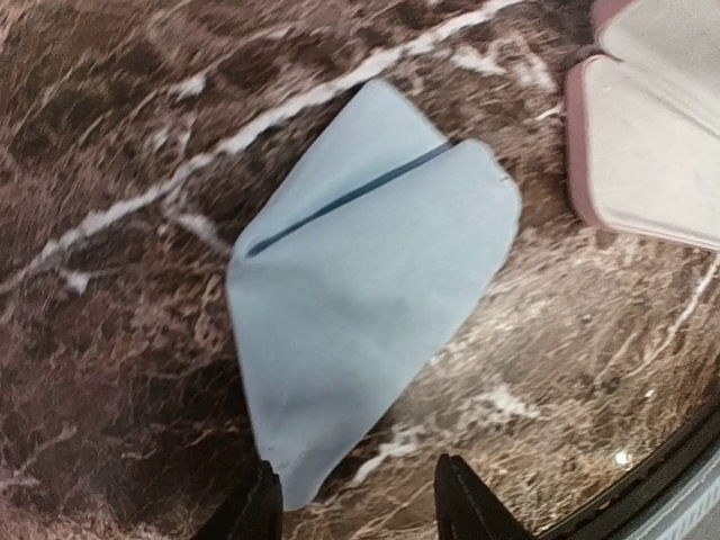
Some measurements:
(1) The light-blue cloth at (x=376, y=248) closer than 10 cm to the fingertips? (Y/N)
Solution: Y
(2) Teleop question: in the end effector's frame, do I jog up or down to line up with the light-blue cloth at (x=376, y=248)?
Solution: up
